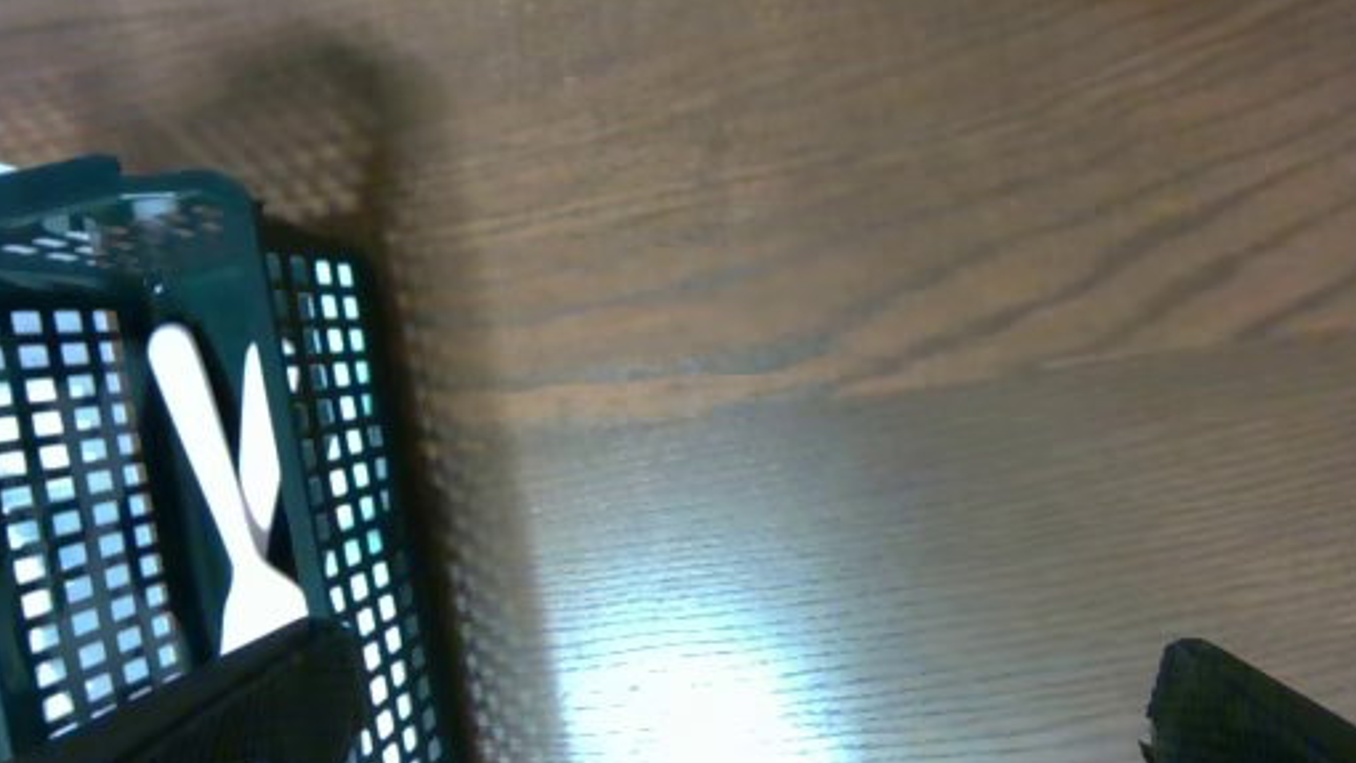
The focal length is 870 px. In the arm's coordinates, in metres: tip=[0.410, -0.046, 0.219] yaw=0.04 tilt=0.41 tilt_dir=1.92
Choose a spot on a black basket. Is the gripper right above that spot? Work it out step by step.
Black basket: pixel (91, 253)
Where the gripper would land: (832, 451)
Error right in the picture ≈ -0.260 m
Error up in the picture ≈ 0.070 m
Picture right, in the arm's axes = (cos(yaw), sin(yaw)) = (cos(0.04), sin(0.04)) = (0.999, 0.040)
Picture up, in the arm's axes = (-sin(yaw), cos(yaw)) = (-0.040, 0.999)
Move = error right · picture right + error up · picture up = -0.260 · (0.999, 0.040) + 0.070 · (-0.040, 0.999) = (-0.263, 0.060) m
Target = tip + move = (0.410, -0.046) + (-0.263, 0.060) = (0.147, 0.014) m
Distance to move = √((-0.263)² + 0.060²) = 0.270 m
Lined up (within 0.02 m)? 0.270 ≥ 0.02, so no
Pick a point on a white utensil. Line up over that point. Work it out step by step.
White utensil: pixel (267, 602)
Where the gripper would land: (832, 451)
Error right in the picture ≈ -0.220 m
Error up in the picture ≈ -0.062 m
Picture right, in the arm's axes = (cos(yaw), sin(yaw)) = (cos(0.04), sin(0.04)) = (0.999, 0.040)
Picture up, in the arm's axes = (-sin(yaw), cos(yaw)) = (-0.040, 0.999)
Move = error right · picture right + error up · picture up = -0.220 · (0.999, 0.040) + (-0.062) · (-0.040, 0.999) = (-0.217, -0.071) m
Target = tip + move = (0.410, -0.046) + (-0.217, -0.071) = (0.193, -0.117) m
Distance to move = √((-0.217)² + (-0.071)²) = 0.228 m
Lined up before moving (within 0.02 m)? 0.228 ≥ 0.02, so no
